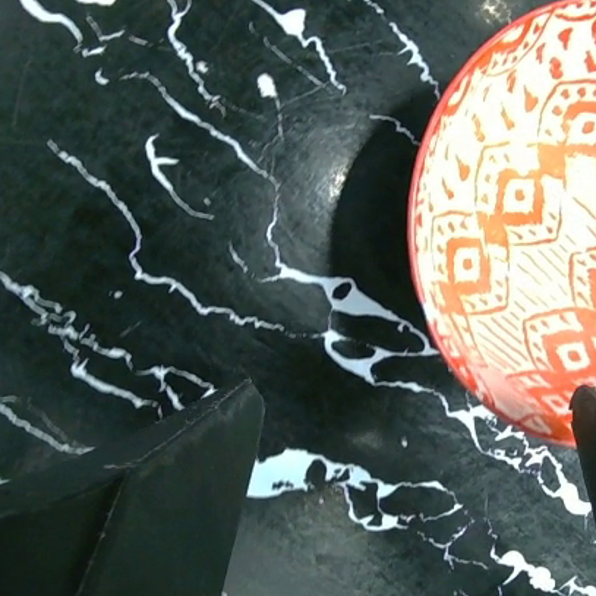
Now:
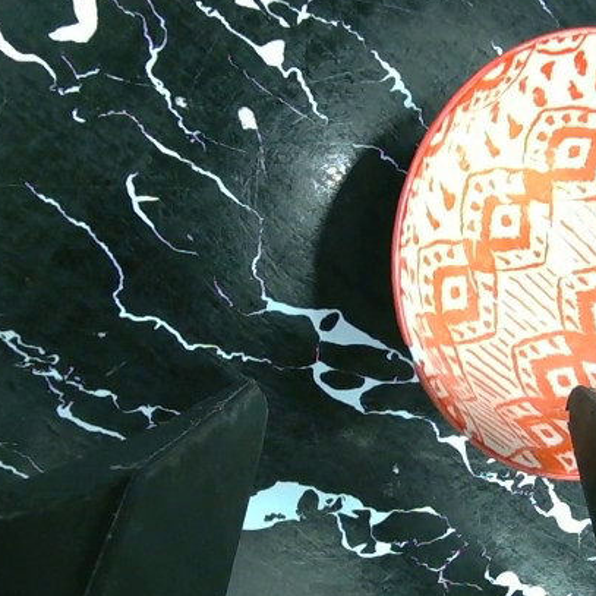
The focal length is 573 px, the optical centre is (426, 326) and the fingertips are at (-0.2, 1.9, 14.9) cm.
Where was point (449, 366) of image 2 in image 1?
[460, 335]
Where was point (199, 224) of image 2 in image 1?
[217, 189]
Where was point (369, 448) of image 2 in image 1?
[378, 420]
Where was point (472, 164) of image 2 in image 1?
[487, 136]
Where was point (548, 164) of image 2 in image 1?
[562, 139]
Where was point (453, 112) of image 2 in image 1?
[471, 72]
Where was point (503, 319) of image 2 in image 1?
[514, 293]
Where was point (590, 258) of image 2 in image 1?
out of view
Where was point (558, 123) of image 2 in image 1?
[573, 97]
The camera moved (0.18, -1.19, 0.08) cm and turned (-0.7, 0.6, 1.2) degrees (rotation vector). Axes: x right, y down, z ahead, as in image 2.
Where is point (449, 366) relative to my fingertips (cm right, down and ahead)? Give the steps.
Match in image 1: (460, 335)
Lens distortion: small
Corrected for the turn = (460, 335) rotated by (0.7, -0.6, -1.2) degrees = (454, 327)
Shift in y = 327 - 366 = -39 px
Pixels from centre = 327 - 326 = 1 px
Depth = (focal length · move down - pixels from centre · move ahead) / shift = (573 · (-1.19) - 1 · 0.08) / (-39) = (-681.87 - 0.08) / (-39) = -681.95 / (-39) = 17.5 cm
Right of the camera = (x - centre x) · depth / focal length = (449 - 426) · 17.5 / 573 = 0.7 cm
Down from the camera = (y - centre y) · depth / focal length = (366 - 326) · 17.5 / 573 = 1.2 cm
From the fingertips = (right, down, depth) - fingertips = (0.7, 1.2, 17.5) - (-0.2, 1.9, 14.9) = (0.9, -0.7, 2.6) cm
Between the fingers? no
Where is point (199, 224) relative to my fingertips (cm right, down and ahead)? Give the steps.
Match in image 1: (217, 189)
Lens distortion: small
Corrected for the turn = (217, 189) rotated by (0.7, -0.6, -1.2) degrees = (207, 186)
Shift in y = 186 - 224 = -38 px
Pixels from centre = 186 - 326 = -140 px
Depth = (focal length · move down - pixels from centre · move ahead) / shift = (573 · (-1.19) - (-140) · 0.08) / (-38) = (-681.87 - (-11.2)) / (-38) = -670.67 / (-38) = 17.6 cm
Right of the camera = (x - centre x) · depth / focal length = (199 - 426) · 17.6 / 573 = -7.0 cm
Down from the camera = (y - centre y) · depth / focal length = (224 - 326) · 17.6 / 573 = -3.1 cm
From the fingertips = (right, down, depth) - fingertips = (-7.0, -3.1, 17.6) - (-0.2, 1.9, 14.9) = (-6.8, -5.0, 2.7) cm
Between the fingers? no
